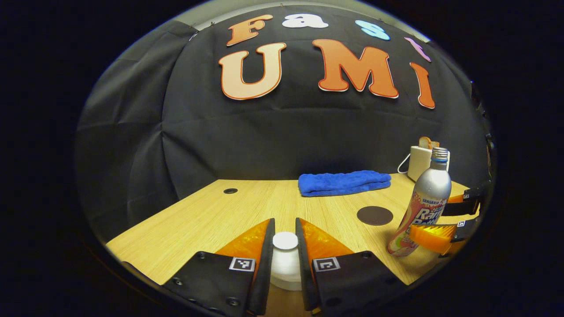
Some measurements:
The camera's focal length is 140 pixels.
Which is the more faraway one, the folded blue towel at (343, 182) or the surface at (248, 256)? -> My answer is the folded blue towel at (343, 182).
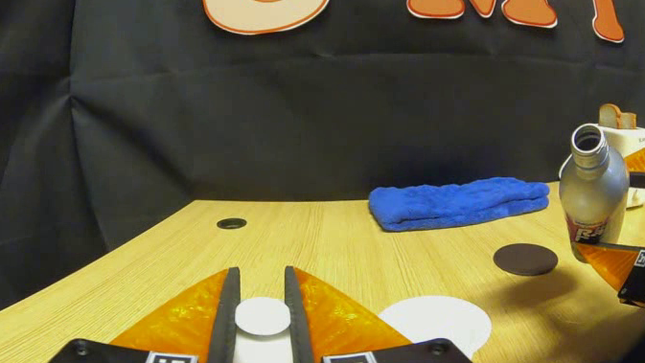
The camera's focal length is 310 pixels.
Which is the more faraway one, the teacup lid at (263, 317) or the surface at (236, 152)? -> My answer is the surface at (236, 152).
